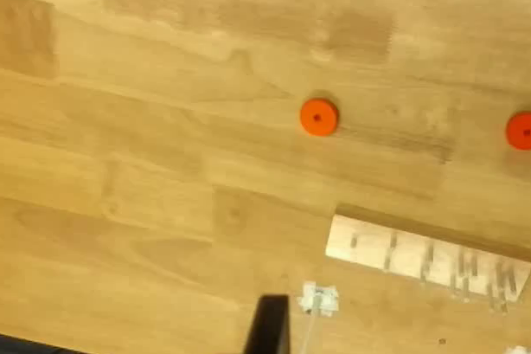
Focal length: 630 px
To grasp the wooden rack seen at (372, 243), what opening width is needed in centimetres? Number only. 5.0
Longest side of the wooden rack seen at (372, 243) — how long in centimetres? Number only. 21.5
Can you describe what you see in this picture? I see a wooden surface with two reddish-orange disks that have small holes in their centres, a pale wooden board with a row of pegs, and a small white patch with a thin cord or strip leading from it near a dark object at the bottom edge.
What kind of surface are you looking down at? A light wooden tabletop
